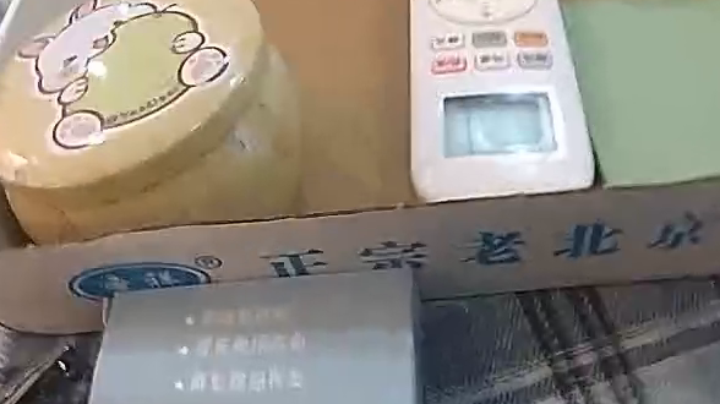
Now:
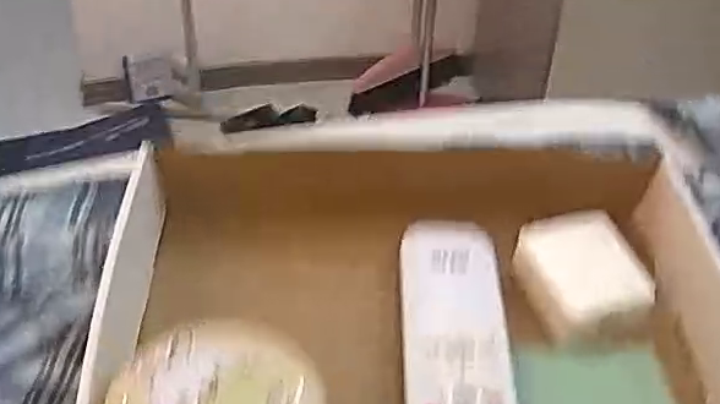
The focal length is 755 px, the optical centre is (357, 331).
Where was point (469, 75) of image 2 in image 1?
out of view
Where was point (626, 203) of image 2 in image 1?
out of view
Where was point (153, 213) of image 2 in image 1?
out of view
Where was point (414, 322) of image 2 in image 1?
out of view
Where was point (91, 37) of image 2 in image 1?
out of view
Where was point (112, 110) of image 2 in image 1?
out of view
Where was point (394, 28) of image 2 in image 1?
out of view
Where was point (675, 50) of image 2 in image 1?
out of view
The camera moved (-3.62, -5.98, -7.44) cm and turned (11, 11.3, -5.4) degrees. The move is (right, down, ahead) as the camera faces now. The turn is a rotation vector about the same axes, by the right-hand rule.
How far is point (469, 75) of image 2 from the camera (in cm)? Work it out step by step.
In image 1: out of view, so can't triangulate
Estimated depth: about 173.6 cm
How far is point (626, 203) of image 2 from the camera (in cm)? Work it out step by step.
In image 1: out of view, so can't triangulate
Estimated depth: about 34.2 cm
